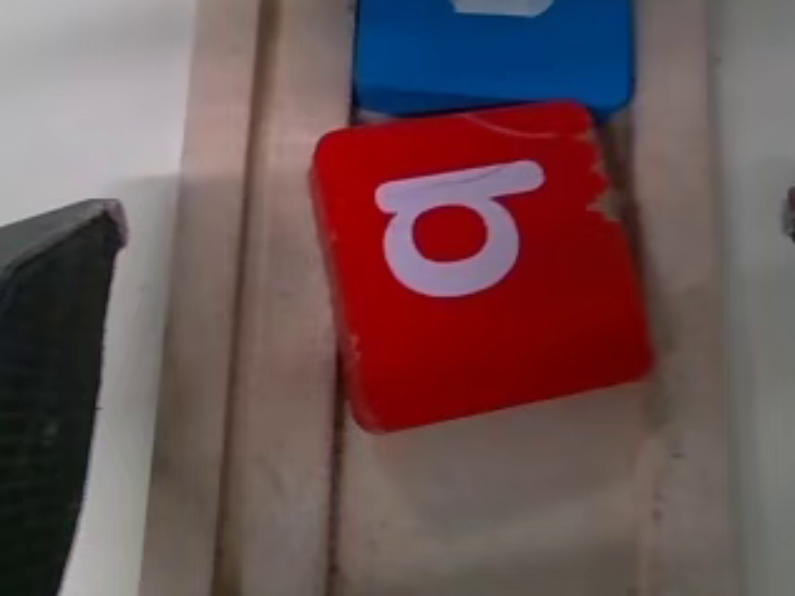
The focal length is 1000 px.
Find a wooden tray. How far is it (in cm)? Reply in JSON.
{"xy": [504, 587], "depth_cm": 10.2}
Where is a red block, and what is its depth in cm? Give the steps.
Pixel: (481, 272)
Endpoints: (452, 117), (506, 406)
Size in the image = √((506 - 452)² + (406 - 117)²) = 294 px
Real size ≈ 3.1 cm
Depth = focal length · real size / size in the image = 1000 · 3.1 / 294 = 10.5 cm
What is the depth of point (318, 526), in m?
0.101
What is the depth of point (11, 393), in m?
0.072
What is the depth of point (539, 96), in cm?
11.0
